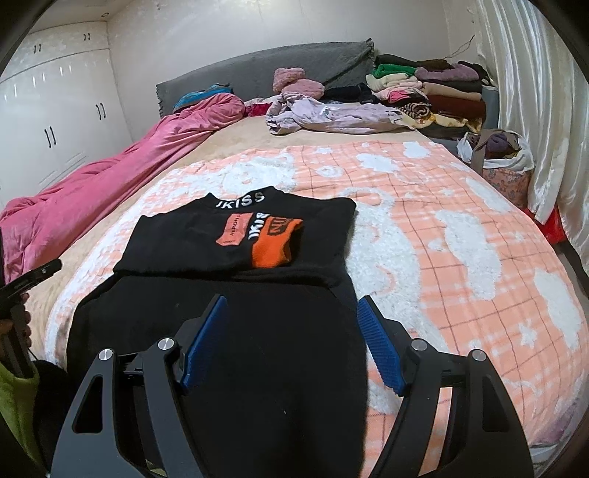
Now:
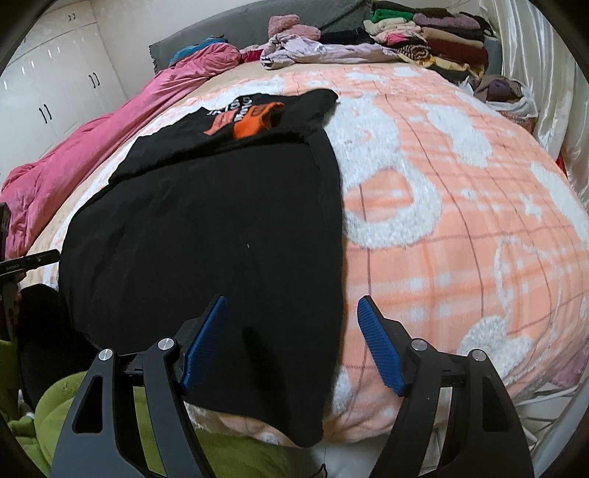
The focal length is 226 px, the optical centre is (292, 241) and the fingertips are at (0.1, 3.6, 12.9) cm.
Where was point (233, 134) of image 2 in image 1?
[252, 262]
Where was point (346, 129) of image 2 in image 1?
[369, 268]
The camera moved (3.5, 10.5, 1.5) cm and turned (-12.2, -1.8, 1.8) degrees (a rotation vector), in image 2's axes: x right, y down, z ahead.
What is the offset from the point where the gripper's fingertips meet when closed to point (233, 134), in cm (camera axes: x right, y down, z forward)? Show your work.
Match in image 1: (252, 262)
Lens distortion: too large to triangulate
Depth by eye ≈ 26.0 cm
Right of the camera ≈ -7.6 cm
Down from the camera ≈ -13.8 cm
From the fingertips = (right, down, depth) − fingertips = (-7.6, -13.8, 26.0) − (0.1, 3.6, 12.9) = (-7.7, -17.4, 13.1) cm
Between the fingers? no
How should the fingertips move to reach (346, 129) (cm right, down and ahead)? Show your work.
Match in image 1: (369, 268)
Lens distortion: too large to triangulate
Depth by eye ≈ 23.4 cm
Right of the camera ≈ 6.2 cm
Down from the camera ≈ -13.0 cm
From the fingertips = (right, down, depth) − fingertips = (6.2, -13.0, 23.4) − (0.1, 3.6, 12.9) = (6.1, -16.6, 10.5) cm
Between the fingers? no
